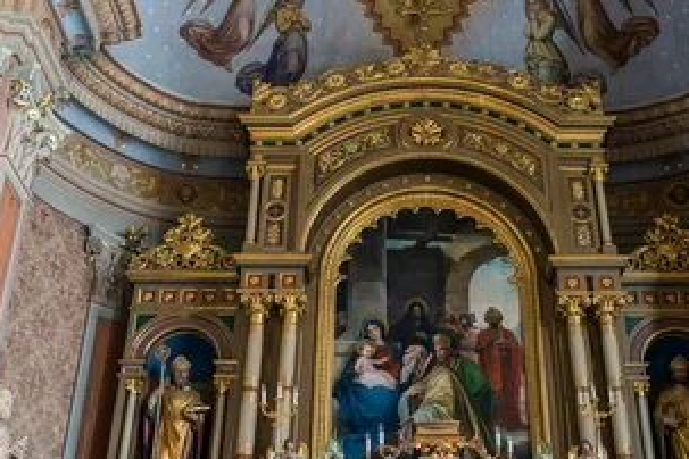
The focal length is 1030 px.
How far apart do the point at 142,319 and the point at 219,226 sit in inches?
60.9

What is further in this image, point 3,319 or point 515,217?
point 515,217

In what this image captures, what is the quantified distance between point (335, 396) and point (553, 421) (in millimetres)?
1976

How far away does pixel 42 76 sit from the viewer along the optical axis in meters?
8.42

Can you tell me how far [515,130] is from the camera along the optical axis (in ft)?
33.8

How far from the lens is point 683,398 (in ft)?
31.0

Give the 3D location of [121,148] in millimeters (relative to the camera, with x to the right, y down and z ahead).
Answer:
(-2316, -843, 10762)

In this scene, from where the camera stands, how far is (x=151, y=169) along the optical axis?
432 inches

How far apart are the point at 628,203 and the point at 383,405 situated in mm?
3709

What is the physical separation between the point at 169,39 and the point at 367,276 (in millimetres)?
3589

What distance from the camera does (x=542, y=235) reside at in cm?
1000

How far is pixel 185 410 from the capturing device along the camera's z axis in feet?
30.9

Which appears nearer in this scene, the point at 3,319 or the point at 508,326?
the point at 3,319

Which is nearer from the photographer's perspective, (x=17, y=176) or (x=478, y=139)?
(x=17, y=176)

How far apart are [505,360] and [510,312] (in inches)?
19.8

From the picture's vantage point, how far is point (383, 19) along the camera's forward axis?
39.3 ft

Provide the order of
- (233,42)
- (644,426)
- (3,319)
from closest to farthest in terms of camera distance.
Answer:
(3,319), (644,426), (233,42)

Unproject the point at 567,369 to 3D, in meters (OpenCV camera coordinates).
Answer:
(2.03, 1.27, 9.36)

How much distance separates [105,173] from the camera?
10.6 meters

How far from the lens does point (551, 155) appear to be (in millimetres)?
10191

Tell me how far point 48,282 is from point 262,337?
2.00 metres

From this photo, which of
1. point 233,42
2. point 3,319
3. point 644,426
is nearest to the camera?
point 3,319

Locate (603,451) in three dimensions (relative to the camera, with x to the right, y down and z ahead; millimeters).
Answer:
(2232, 1905, 8864)
